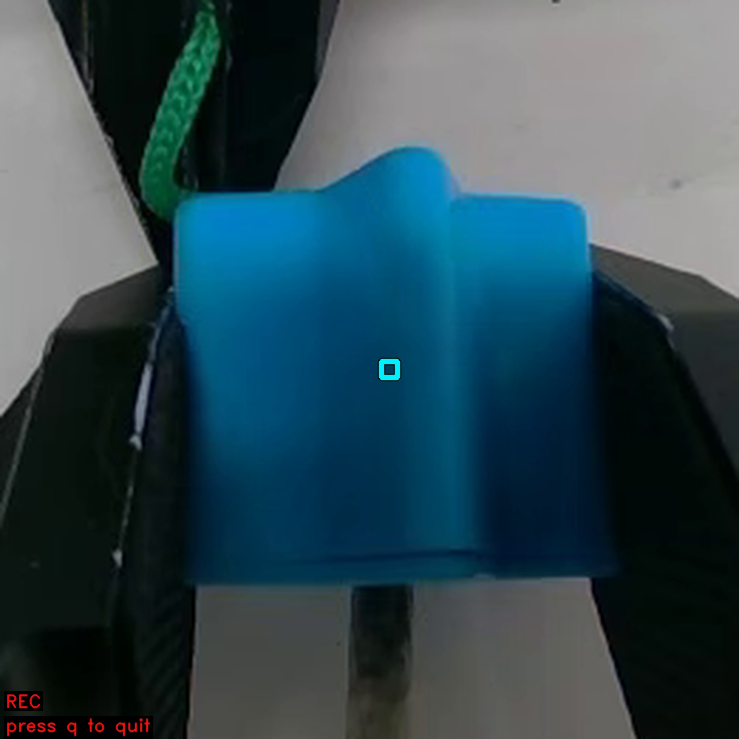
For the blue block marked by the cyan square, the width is 0.03 m.
